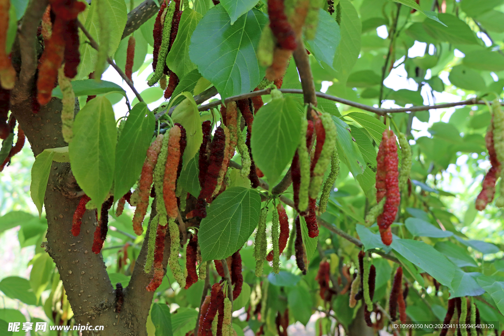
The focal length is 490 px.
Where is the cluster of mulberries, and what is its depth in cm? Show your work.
Pixel: (387, 184)
Edges: (387, 244), (388, 130)
Size in pixels = √((388 - 387)² + (244 - 130)²) = 114 px
True size ≈ 10.1 cm
Distance from the camera = focal length × true size / size in pixels = 490 × 10.1 / 114 = 43.4 cm
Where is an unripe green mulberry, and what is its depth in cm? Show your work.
Pixel: (323, 154)
Edges: (313, 198), (331, 117)
Size in pixels = √((331 - 313)² + (198 - 117)²) = 83 px
True size ≈ 7.1 cm
Distance from the camera = focal length × true size / size in pixels = 490 × 7.1 / 83 = 41.9 cm
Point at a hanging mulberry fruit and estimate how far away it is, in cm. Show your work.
Pixel: (130, 57)
Edges: (128, 78), (131, 35)
Size in pixels = √((131 - 128)² + (78 - 35)²) = 43 px
True size ≈ 6.9 cm
Distance from the camera = focal length × true size / size in pixels = 490 × 6.9 / 43 = 78.6 cm
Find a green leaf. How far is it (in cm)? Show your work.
Pixel: (95, 149)
Edges: (97, 97), (99, 214)
Size in pixels = √((99 - 97)² + (214 - 97)²) = 117 px
True size ≈ 11.1 cm
Distance from the camera = focal length × true size / size in pixels = 490 × 11.1 / 117 = 46.5 cm
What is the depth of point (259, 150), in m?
0.443
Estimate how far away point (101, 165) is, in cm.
46.2
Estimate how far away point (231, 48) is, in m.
0.527
